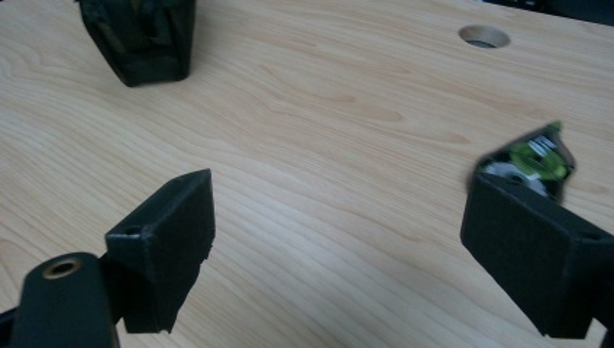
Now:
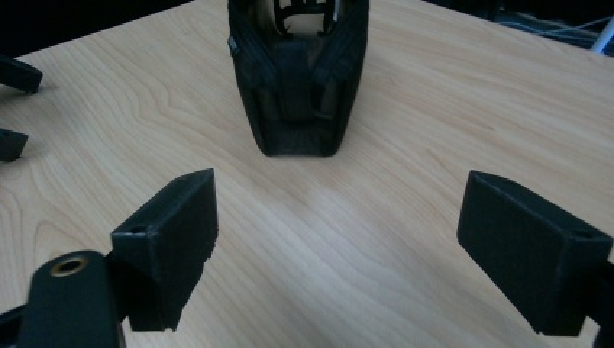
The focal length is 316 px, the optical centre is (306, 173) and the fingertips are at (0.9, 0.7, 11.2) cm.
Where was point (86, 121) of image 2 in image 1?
out of view
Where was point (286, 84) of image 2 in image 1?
[114, 14]
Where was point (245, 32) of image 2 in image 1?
out of view
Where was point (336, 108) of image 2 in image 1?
[170, 33]
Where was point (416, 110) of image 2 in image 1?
[258, 41]
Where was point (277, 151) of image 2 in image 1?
[136, 81]
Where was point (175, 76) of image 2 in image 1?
[46, 41]
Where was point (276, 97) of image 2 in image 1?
[113, 28]
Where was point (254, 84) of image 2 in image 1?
[92, 19]
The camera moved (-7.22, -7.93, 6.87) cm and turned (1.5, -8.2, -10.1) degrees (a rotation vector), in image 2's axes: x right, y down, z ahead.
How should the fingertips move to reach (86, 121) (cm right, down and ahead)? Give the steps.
Same point in image 1: out of view, so can't triangulate
Depth ≈ 26.2 cm
Right of the camera ≈ -18.5 cm
Down from the camera ≈ -4.4 cm
From the fingertips = (right, down, depth) − fingertips = (-18.5, -4.4, 26.2) − (0.9, 0.7, 11.2) = (-19.4, -5.1, 15.0) cm
Between the fingers? no
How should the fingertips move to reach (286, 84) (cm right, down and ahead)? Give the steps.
Same point in image 1: (114, 14)
Lens distortion: small
With the camera's turn undone = (114, 14) rotated by (-1.5, 8.2, 10.1) degrees = (200, 9)
Parallax in x = 200 − 286 = -86 px
Pixels from centre = 200 − 306 = -106 px
Depth = (focal length × move right − pixels from centre × move ahead) / parallax = (316 × (-7.22) − (-106) × 6.87) / (-86) = (-2281.52 − (-728.22)) / (-86) = -1553.3 / (-86) = 18.1 cm
Right of the camera = (x − centre x) × depth / focal length = (286 − 306) × 18.1 / 316 = -1.1 cm
Down from the camera = (y − centre y) × depth / focal length = (84 − 173) × 18.1 / 316 = -5.1 cm
From the fingertips = (right, down, depth) − fingertips = (-1.1, -5.1, 18.1) − (0.9, 0.7, 11.2) = (-2.0, -5.8, 6.9) cm
Between the fingers? no
